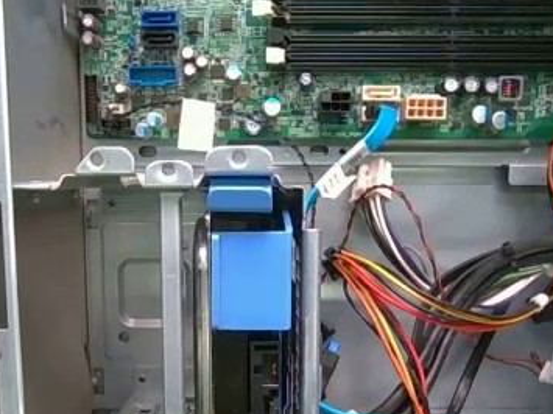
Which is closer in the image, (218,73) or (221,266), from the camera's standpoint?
(221,266)

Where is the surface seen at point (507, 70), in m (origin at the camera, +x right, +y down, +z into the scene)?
(0.107, -0.063, 0.300)

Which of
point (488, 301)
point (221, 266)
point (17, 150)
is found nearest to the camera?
point (221, 266)

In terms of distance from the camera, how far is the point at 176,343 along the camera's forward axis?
0.163 meters

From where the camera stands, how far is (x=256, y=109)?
0.297 metres

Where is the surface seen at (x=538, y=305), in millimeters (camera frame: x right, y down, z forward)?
(110, 42, 262)

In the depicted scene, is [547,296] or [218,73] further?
[218,73]

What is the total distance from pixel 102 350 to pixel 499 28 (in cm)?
25.0

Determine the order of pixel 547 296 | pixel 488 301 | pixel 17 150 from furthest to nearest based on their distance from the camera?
pixel 488 301 → pixel 547 296 → pixel 17 150

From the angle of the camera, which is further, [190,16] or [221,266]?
[190,16]

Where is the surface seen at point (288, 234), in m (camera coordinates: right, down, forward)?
(0.003, 0.007, 0.162)

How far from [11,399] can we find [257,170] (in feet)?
0.281

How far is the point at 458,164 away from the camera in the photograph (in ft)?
1.024

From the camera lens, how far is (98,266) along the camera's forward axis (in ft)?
1.024

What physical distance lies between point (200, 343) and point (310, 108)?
159 millimetres

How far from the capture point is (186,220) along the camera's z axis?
16.8 centimetres

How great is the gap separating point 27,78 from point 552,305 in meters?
0.263

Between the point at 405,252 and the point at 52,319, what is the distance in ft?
0.521

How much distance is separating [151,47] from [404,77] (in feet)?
0.388

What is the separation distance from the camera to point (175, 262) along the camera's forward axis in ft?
0.534

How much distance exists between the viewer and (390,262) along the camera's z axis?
0.311m

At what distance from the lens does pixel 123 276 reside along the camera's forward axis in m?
0.313

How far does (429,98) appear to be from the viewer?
293mm
